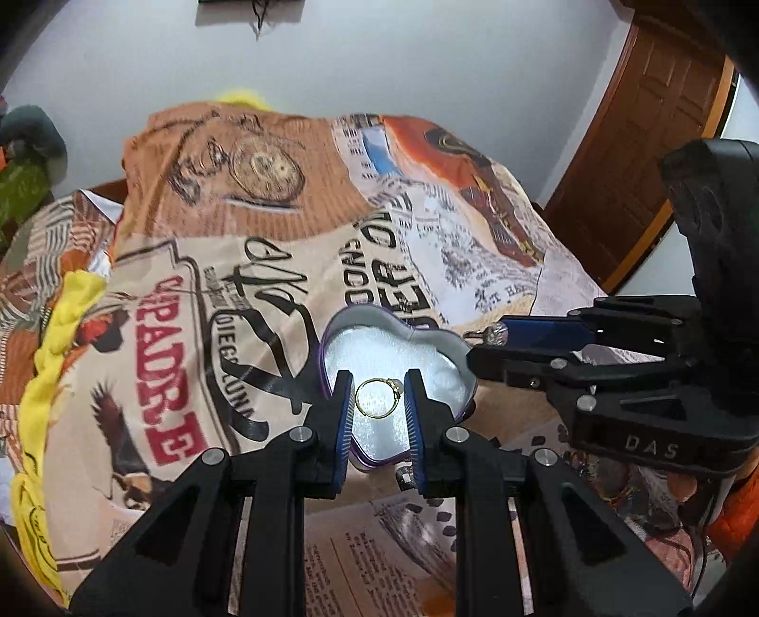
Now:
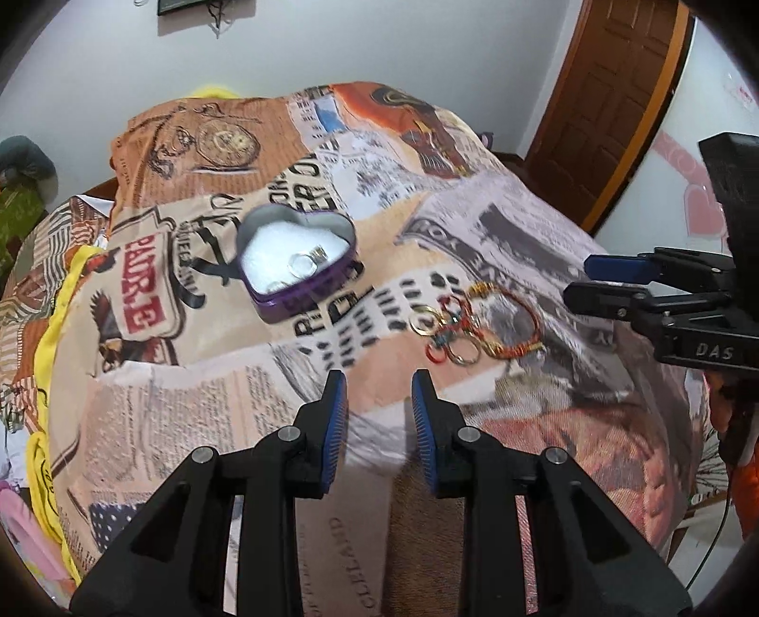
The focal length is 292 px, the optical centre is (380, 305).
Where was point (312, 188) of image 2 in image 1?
[392, 267]
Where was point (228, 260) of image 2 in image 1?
[295, 371]
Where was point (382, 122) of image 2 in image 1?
[438, 171]
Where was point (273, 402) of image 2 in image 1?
[386, 573]
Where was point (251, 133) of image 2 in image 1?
[294, 159]
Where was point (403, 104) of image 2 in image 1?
[461, 153]
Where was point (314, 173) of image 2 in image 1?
[391, 244]
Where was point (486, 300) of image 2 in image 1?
hidden
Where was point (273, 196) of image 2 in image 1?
[348, 274]
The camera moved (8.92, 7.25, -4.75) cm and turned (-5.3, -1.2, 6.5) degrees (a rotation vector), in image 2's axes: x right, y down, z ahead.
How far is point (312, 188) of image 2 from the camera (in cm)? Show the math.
In image 1: (392, 267)
Lens distortion: too large to triangulate
Depth by eye ≈ 31.2 cm
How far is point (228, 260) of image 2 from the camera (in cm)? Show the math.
In image 1: (295, 371)
Lens distortion: too large to triangulate
Depth by eye ≈ 23.2 cm
